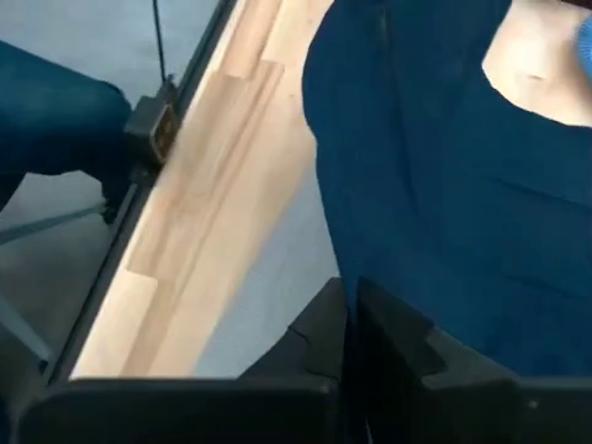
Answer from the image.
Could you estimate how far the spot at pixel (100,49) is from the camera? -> The depth is 146.9 centimeters.
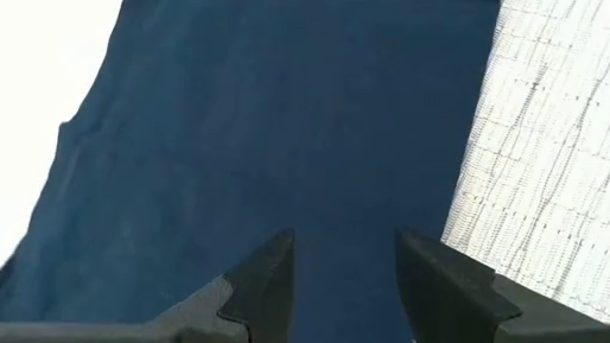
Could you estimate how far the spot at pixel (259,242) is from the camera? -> The depth is 18.6 centimeters.
